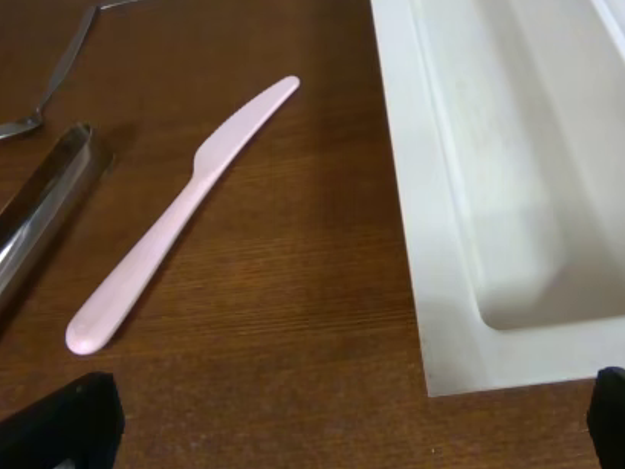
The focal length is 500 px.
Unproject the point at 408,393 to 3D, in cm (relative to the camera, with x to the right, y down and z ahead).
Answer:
(3.6, 5.9, 18.3)

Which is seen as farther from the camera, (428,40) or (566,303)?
(428,40)

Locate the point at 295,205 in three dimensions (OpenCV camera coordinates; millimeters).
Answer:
(-7, -14, 238)

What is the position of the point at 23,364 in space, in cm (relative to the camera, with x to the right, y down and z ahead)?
(-12.6, 5.7, 23.1)

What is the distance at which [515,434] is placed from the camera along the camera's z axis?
0.168 metres

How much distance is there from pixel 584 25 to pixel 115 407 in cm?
22.5

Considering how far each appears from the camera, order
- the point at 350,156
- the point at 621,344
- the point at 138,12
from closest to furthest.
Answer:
the point at 621,344 < the point at 350,156 < the point at 138,12

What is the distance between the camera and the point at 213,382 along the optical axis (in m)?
0.205

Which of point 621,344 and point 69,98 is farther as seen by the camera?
point 69,98

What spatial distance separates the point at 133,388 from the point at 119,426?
0.118 metres

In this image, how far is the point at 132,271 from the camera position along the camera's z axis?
23.7 cm

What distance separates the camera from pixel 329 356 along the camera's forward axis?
19.8 cm

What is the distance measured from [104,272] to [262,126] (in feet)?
0.351

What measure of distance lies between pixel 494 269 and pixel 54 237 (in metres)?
0.214

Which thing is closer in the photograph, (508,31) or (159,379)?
(159,379)

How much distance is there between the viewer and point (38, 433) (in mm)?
77

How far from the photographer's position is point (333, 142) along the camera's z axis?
0.826 feet

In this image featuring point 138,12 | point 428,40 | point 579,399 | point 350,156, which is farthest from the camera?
point 138,12

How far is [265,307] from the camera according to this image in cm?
21.6

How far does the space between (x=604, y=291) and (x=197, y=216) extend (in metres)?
0.184

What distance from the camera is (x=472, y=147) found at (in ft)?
0.749

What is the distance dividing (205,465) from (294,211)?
11.1 cm

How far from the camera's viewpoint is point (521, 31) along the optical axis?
0.257 m
